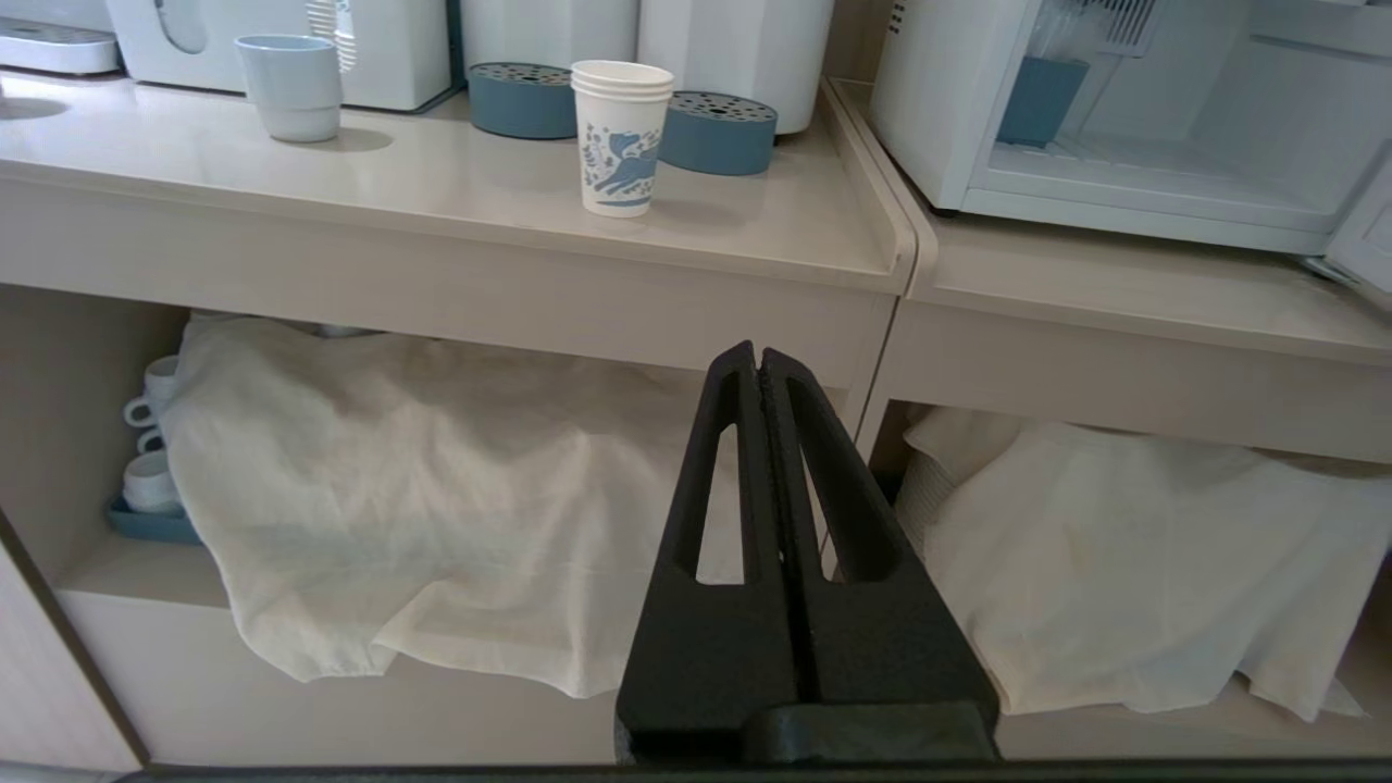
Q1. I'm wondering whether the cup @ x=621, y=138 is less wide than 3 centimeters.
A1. no

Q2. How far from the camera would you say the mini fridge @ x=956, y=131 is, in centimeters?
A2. It's roughly 58 centimeters from the lens.

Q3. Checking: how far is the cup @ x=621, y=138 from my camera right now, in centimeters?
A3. Somewhere near 50 centimeters.

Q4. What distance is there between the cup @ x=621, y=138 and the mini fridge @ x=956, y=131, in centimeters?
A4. My estimate is 28 centimeters.

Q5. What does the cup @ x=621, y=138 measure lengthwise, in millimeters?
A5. Best guess, 114 millimeters.

